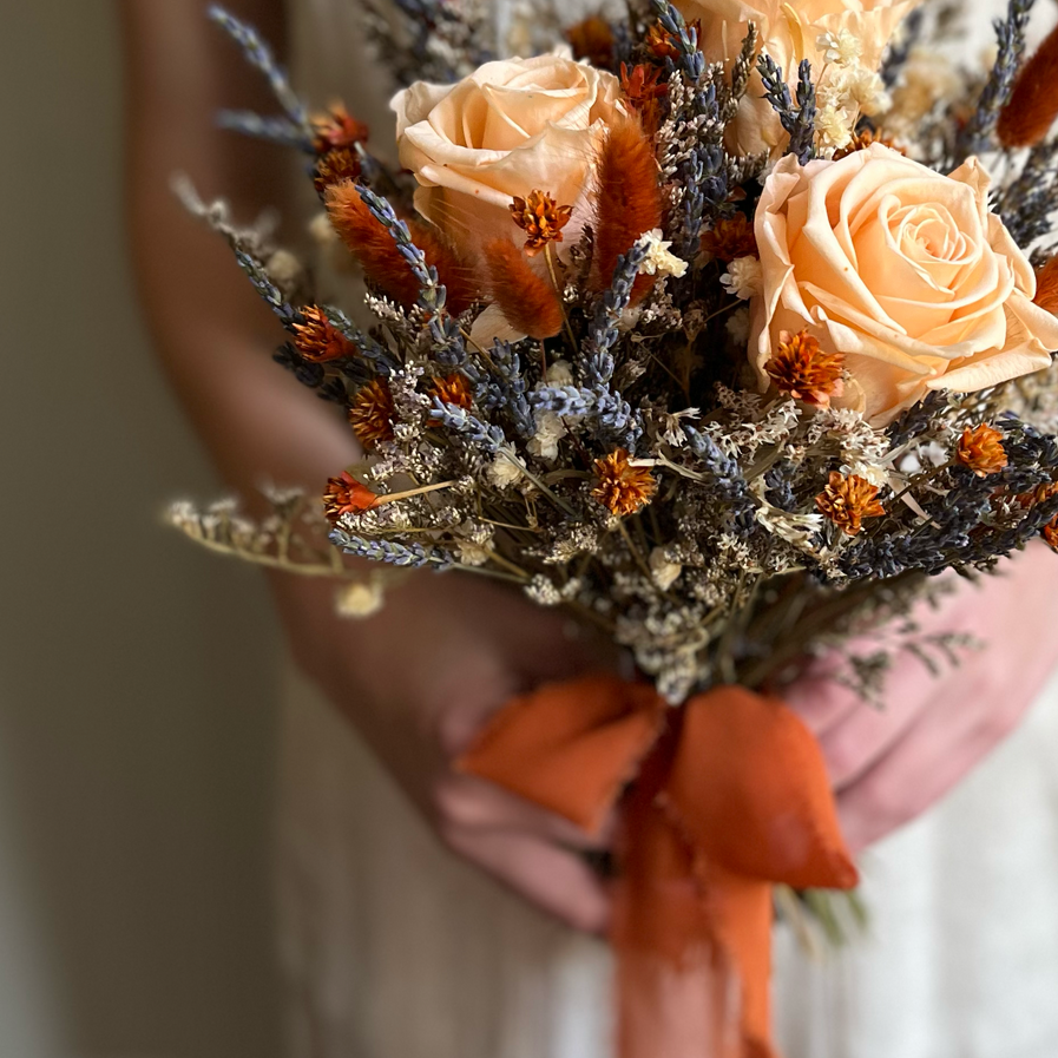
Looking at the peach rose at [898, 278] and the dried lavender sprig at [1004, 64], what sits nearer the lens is the peach rose.
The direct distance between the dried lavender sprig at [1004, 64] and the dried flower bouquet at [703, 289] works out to 9 centimeters.
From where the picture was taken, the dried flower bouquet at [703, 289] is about 52 centimeters away.
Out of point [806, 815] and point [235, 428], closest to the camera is point [806, 815].
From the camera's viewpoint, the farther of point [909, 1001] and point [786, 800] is point [909, 1001].
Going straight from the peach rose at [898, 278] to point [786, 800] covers 19 centimeters.
